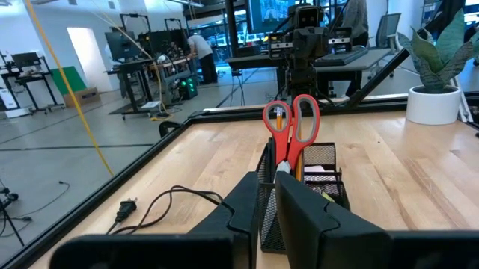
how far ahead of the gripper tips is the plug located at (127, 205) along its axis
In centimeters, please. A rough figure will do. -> About 25cm
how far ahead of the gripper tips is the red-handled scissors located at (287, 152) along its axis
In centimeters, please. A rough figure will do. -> About 19cm
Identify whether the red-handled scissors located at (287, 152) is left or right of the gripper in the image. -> Right
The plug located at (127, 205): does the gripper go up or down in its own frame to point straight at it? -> Down
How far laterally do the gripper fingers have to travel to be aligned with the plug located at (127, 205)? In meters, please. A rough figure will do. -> 0.21m to the left
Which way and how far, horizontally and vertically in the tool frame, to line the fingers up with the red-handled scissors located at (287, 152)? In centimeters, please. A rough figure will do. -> 5cm to the right / 7cm down
